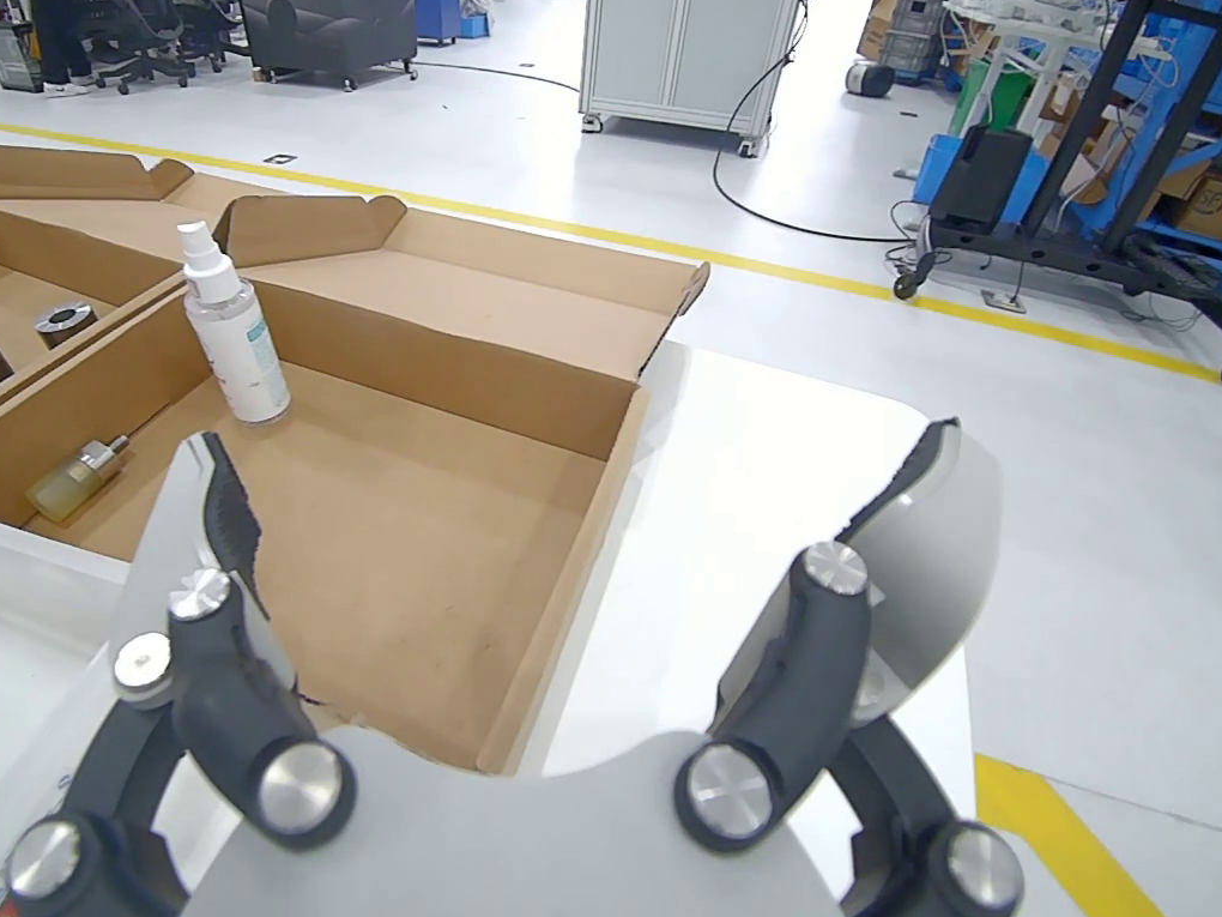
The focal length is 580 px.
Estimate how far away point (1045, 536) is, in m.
1.063
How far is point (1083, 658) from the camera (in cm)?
87.6
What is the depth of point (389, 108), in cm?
324.0
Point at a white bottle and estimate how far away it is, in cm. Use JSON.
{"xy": [222, 307], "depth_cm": 32.8}
